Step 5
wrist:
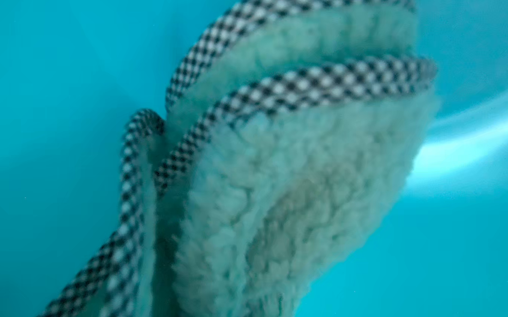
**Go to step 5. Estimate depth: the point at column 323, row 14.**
0.060 m

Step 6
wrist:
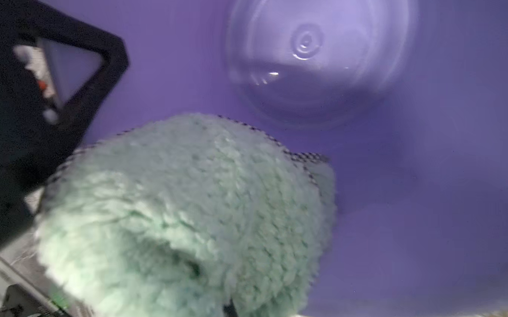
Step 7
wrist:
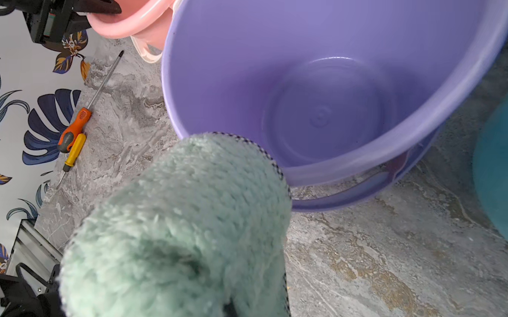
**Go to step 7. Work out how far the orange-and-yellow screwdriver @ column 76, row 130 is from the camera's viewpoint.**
0.517 m

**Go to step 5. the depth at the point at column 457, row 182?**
0.112 m

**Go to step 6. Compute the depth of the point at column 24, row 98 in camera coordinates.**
0.081 m

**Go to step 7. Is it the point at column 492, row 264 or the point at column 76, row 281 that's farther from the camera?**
the point at column 492, row 264

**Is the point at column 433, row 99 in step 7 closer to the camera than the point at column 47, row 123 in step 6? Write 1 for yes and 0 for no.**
0

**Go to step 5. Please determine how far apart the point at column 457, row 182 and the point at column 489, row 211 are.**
0.014 m

